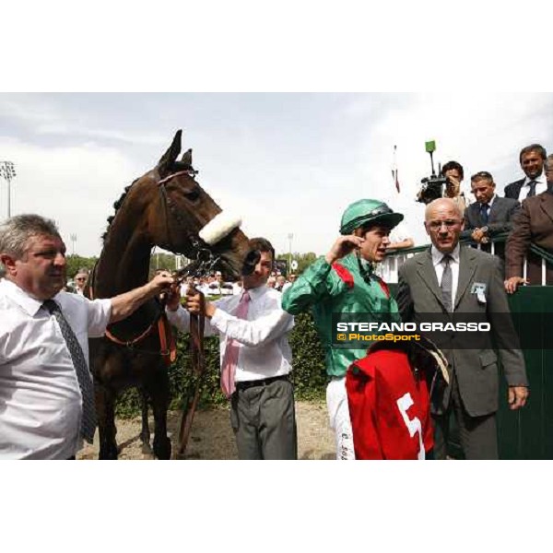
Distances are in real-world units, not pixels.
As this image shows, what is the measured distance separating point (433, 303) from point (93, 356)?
241 cm

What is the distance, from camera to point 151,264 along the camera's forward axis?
3.03m

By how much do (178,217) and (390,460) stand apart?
1.89 m

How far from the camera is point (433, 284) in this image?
2.24 m

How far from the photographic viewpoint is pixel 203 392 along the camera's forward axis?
5.86 metres

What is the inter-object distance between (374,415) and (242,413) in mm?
943

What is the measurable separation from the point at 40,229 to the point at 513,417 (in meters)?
3.43

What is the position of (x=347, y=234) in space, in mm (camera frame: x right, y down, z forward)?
(352, -209, 2072)

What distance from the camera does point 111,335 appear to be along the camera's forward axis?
116 inches

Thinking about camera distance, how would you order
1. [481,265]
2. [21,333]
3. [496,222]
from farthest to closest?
[496,222] > [481,265] > [21,333]

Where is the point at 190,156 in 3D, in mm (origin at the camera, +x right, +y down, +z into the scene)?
(-532, -743, 2564)

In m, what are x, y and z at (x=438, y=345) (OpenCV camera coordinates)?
(0.87, 0.37, 2.24)

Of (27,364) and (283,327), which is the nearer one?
(27,364)

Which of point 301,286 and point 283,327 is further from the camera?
point 283,327

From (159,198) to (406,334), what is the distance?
1.78m

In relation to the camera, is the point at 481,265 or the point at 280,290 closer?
the point at 481,265

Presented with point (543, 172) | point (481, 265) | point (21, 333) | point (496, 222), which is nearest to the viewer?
point (21, 333)

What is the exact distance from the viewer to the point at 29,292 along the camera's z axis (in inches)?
74.0

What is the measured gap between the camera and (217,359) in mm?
5211

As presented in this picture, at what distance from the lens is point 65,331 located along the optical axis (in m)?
1.93

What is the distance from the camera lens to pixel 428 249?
2.32 metres

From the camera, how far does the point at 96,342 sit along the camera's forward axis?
3.10m

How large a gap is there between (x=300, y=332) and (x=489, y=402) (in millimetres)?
3226
